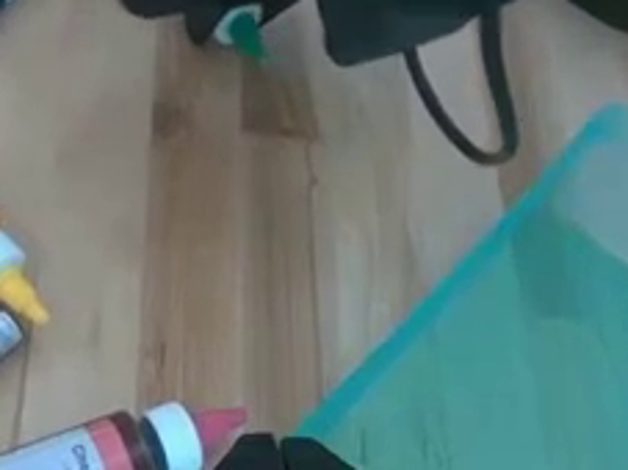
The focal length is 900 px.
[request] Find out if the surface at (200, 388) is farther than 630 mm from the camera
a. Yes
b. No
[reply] b
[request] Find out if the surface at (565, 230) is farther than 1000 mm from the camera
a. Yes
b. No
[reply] b
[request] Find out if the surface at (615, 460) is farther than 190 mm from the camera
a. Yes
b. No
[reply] a
